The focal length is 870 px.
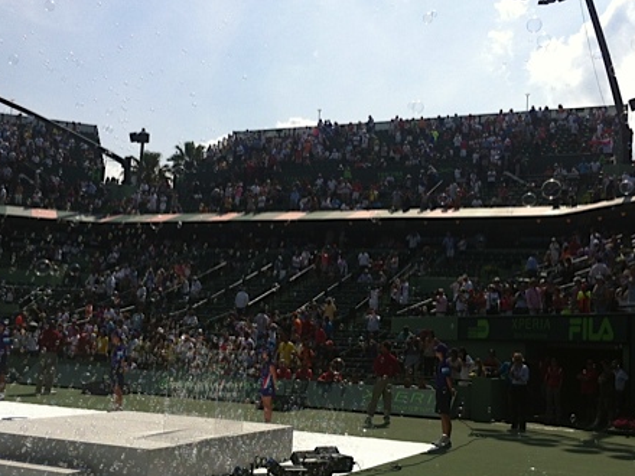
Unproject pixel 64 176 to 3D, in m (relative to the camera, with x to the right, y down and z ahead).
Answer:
(-12.29, -2.97, 41.96)

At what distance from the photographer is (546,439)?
1729 centimetres

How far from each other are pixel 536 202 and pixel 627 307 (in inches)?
363

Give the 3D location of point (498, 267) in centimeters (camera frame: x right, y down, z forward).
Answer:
(570, 93, 2745)

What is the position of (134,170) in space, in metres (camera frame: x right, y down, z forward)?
(-9.61, -3.53, 45.59)

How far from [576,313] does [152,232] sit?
20.7 meters

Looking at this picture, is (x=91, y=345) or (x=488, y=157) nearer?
(x=91, y=345)

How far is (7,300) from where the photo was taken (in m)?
33.0

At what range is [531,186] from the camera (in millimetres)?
30262

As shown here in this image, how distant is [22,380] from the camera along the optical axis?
2708cm

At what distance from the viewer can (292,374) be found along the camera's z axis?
23.4m

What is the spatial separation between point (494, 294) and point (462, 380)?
3332 mm

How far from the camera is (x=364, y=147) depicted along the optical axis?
38.0m

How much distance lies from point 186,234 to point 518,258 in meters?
14.5

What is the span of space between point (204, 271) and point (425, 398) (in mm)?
14832

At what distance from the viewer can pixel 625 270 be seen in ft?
68.2

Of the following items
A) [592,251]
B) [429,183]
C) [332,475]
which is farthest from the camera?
[429,183]

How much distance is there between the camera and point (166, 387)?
81.6ft

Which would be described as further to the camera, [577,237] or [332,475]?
[577,237]

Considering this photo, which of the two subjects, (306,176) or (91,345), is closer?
(91,345)

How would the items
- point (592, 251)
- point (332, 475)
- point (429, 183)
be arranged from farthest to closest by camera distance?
point (429, 183) → point (592, 251) → point (332, 475)

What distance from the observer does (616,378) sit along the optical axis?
19.0 metres

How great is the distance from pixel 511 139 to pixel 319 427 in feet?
63.8
